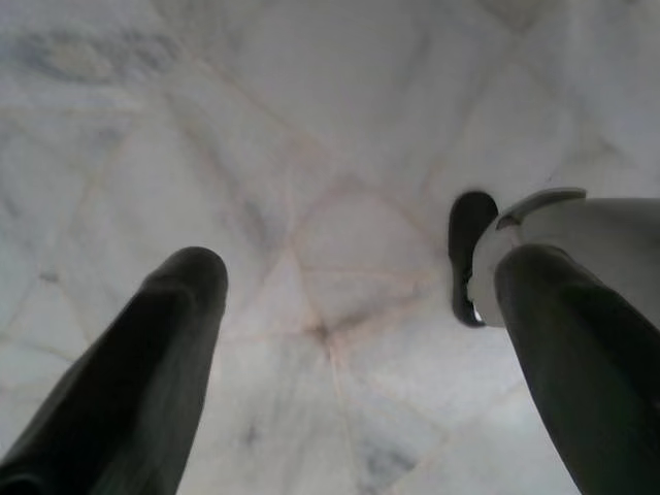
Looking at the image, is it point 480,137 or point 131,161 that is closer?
point 480,137

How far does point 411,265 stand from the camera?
0.592 metres

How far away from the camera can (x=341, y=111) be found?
0.580 m

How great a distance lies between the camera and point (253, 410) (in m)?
0.644

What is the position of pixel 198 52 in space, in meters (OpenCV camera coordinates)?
(-0.192, -0.277, 0.590)

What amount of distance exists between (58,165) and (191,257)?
2.218ft

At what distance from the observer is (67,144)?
62.4 cm

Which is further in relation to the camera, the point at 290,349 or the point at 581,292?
the point at 290,349

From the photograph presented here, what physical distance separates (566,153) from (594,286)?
1.855ft

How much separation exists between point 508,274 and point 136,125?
638 mm

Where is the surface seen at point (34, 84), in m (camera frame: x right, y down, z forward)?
(-0.447, -0.244, 0.618)

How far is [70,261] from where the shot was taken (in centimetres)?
64.7

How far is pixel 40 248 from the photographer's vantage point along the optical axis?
0.649 meters

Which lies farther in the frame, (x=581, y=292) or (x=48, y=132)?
(x=48, y=132)

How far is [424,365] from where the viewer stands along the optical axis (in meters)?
0.608

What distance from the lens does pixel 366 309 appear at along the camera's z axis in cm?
60.7

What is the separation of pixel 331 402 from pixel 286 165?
0.359 meters
